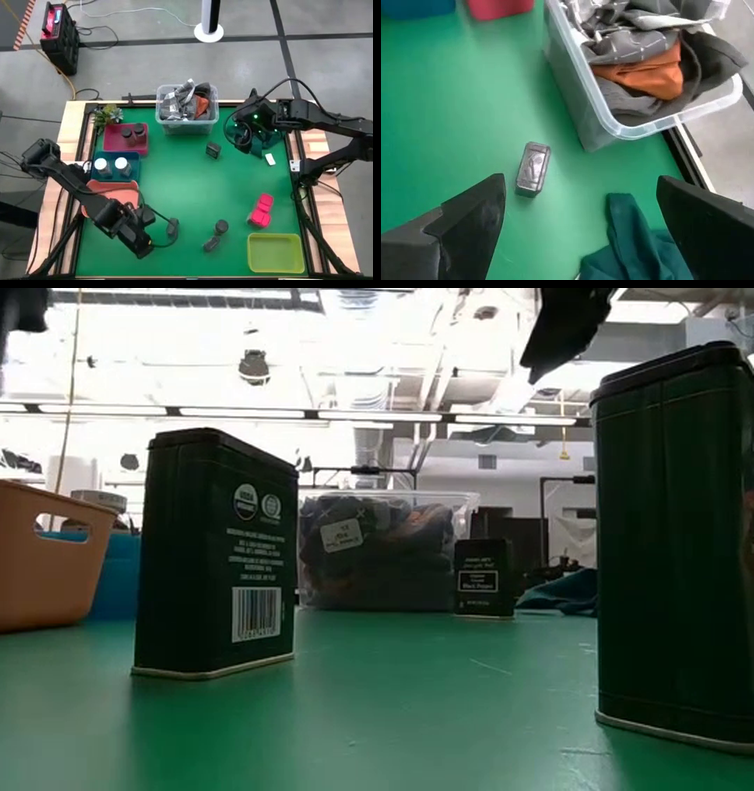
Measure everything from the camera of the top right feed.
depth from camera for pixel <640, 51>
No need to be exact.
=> ~0.29 m
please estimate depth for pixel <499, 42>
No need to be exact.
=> ~0.43 m
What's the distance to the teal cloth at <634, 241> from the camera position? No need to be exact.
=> ~0.35 m
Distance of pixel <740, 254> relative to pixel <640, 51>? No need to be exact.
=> ~0.26 m
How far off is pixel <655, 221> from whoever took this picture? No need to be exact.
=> ~0.39 m
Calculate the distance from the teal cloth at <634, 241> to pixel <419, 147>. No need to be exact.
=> ~0.33 m
